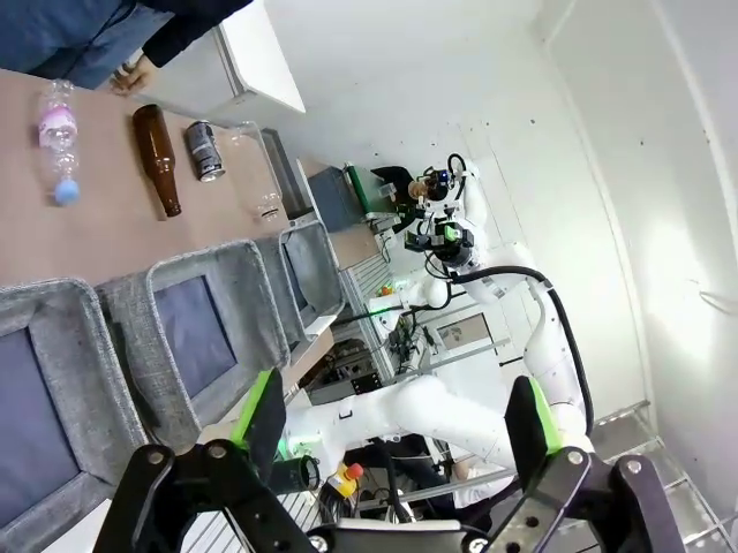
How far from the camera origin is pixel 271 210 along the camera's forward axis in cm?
101.6

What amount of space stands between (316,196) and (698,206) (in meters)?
2.106

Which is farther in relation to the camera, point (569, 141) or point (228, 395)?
point (569, 141)

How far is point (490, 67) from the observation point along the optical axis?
3.069 meters

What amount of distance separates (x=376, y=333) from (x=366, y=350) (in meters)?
0.113

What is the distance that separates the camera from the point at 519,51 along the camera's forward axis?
297.9 centimetres

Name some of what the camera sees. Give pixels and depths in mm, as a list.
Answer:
- CAN basket (302, 248): 1019 mm
- black can (206, 150): 730 mm

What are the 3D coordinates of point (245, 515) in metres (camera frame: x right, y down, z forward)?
(-0.027, 0.051, 0.079)

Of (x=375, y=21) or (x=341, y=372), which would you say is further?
(x=375, y=21)

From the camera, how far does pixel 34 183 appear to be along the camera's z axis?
0.379m

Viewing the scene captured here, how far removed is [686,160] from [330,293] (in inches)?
82.61

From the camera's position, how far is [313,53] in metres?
2.682

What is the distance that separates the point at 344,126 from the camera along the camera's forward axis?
11.355 feet

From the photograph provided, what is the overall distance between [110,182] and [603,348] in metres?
3.678

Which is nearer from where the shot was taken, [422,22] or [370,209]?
[370,209]

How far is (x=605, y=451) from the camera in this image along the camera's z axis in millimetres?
2942

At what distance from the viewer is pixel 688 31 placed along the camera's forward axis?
1248mm

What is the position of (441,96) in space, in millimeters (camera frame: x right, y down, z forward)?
(601, -1555, 3217)
